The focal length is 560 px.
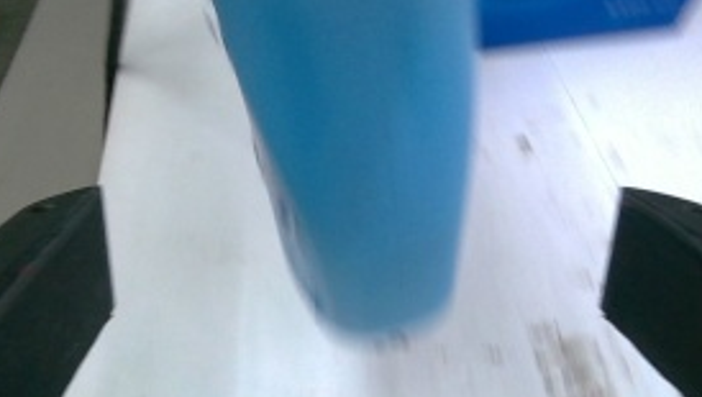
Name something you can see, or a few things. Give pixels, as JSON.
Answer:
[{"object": "bottle", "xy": [339, 65]}]

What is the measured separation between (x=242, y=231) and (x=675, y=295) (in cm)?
24.6

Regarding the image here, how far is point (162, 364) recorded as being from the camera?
0.866 feet

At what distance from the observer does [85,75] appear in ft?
4.401

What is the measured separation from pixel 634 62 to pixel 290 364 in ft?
0.956

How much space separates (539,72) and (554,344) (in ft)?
0.604

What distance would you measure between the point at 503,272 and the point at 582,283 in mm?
38

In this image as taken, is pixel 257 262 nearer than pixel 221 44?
Yes

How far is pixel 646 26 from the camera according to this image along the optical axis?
38.1cm

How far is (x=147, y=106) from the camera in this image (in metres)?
0.364

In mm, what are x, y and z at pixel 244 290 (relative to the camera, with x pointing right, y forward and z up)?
(-55, 285, -47)

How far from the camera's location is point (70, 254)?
0.249 feet

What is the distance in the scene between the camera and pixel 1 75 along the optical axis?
1.355m

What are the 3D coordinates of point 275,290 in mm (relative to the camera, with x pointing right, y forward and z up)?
(-39, 285, -47)

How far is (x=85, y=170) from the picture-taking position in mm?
1171

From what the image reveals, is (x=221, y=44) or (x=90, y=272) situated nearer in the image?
(x=90, y=272)

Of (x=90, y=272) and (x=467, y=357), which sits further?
(x=467, y=357)

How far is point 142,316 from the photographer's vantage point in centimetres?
27.8
